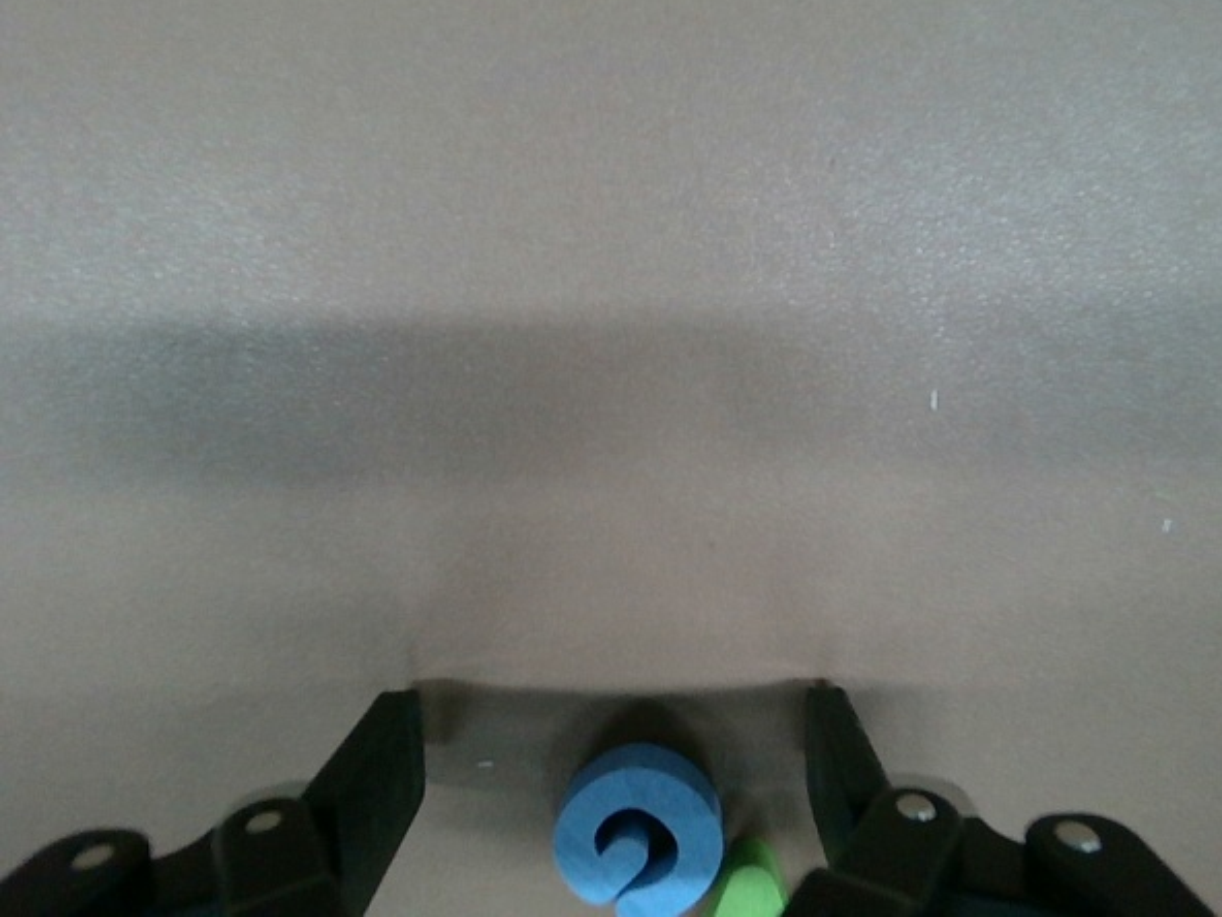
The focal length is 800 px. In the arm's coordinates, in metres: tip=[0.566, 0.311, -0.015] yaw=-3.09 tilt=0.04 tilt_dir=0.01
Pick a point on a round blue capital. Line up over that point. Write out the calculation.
Round blue capital: at (640, 831)
Going straight down, the gripper lands at: (612, 715)
Gap right in the picture ≈ 0.006 m
Gap up in the picture ≈ -0.015 m
Picture right, in the arm's axes = (cos(yaw), sin(yaw)) = (cos(-3.09), sin(-3.09)) = (-0.999, -0.052)
Picture up, in the arm's axes = (-sin(yaw), cos(yaw)) = (0.052, -0.999)
Move = gap right × picture right + gap up × picture up = 0.006 × (-0.999, -0.052) + (-0.015) × (0.052, -0.999) = (-0.007, 0.015) m
New position = tip + move = (0.566, 0.311) + (-0.007, 0.015) = (0.559, 0.326) m
Distance to move = √((-0.007)² + 0.015²) = 0.017 m
Lined up already (within 0.02 m)? 0.017 < 0.02, so yes
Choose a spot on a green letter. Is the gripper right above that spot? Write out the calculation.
Green letter: at (748, 887)
Going straight down, the gripper lands at: (612, 715)
Gap right in the picture ≈ 0.027 m
Gap up in the picture ≈ -0.025 m
Picture right, in the arm's axes = (cos(yaw), sin(yaw)) = (cos(-3.09), sin(-3.09)) = (-0.999, -0.052)
Picture up, in the arm's axes = (-sin(yaw), cos(yaw)) = (0.052, -0.999)
Move = gap right × picture right + gap up × picture up = 0.027 × (-0.999, -0.052) + (-0.025) × (0.052, -0.999) = (-0.028, 0.024) m
New position = tip + move = (0.566, 0.311) + (-0.028, 0.024) = (0.538, 0.335) m
Distance to move = √((-0.028)² + 0.024²) = 0.037 m
Lined up (within 0.02 m)? 0.037 ≥ 0.02, so no
